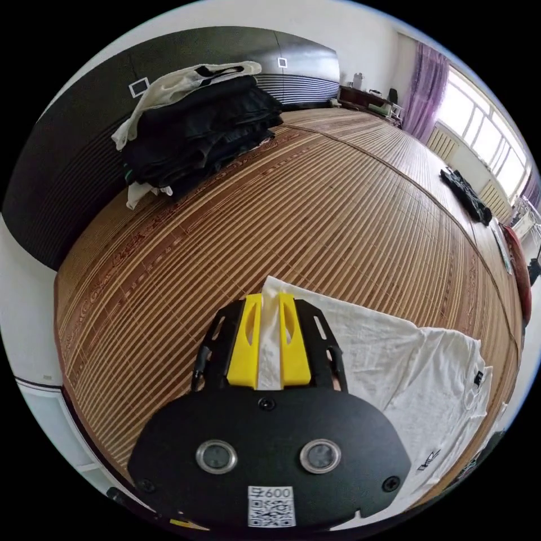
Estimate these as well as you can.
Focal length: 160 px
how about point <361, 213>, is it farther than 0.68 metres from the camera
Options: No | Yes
No
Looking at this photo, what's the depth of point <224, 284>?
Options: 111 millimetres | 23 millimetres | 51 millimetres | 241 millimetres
241 millimetres
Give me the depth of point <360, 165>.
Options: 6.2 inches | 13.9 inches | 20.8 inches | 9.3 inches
13.9 inches
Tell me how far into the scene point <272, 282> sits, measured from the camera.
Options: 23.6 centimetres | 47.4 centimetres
23.6 centimetres
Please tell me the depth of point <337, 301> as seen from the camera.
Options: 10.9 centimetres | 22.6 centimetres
22.6 centimetres
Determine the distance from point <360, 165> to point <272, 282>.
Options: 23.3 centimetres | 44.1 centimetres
44.1 centimetres
